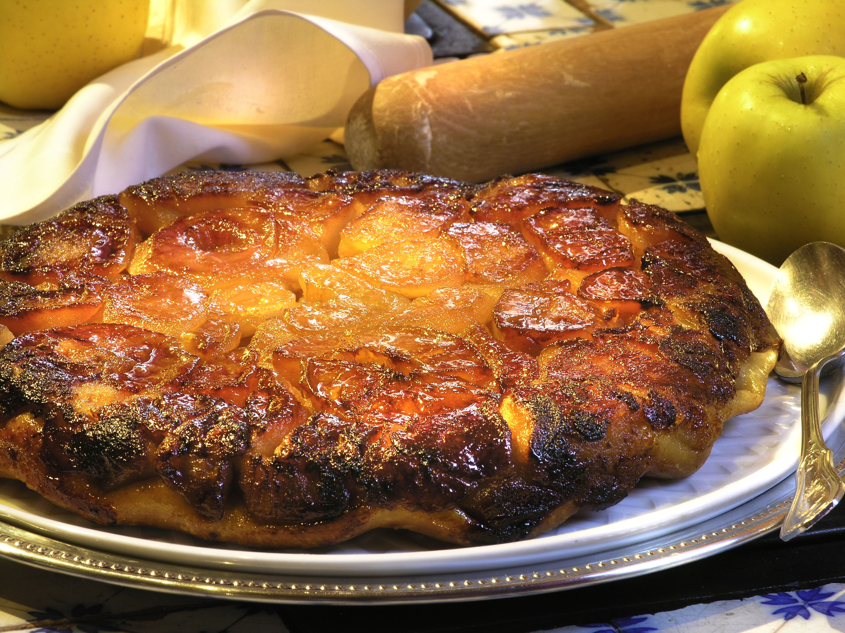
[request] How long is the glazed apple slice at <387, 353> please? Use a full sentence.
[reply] The real-world length of the glazed apple slice at <387, 353> comes to approximately 3.0 inches.
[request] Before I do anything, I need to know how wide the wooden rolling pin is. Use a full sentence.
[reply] The breadth of the wooden rolling pin is about 2.4 inches.
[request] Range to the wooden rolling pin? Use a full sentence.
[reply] Looking through the camera, the wooden rolling pin is about 26.1 inches away.
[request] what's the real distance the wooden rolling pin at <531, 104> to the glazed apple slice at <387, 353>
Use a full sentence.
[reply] Measured point to point, the wooden rolling pin at <531, 104> and the glazed apple slice at <387, 353> are 9.7 inches apart.
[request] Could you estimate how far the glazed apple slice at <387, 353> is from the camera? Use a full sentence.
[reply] The glazed apple slice at <387, 353> appears at a camera distance of 18.2 inches.
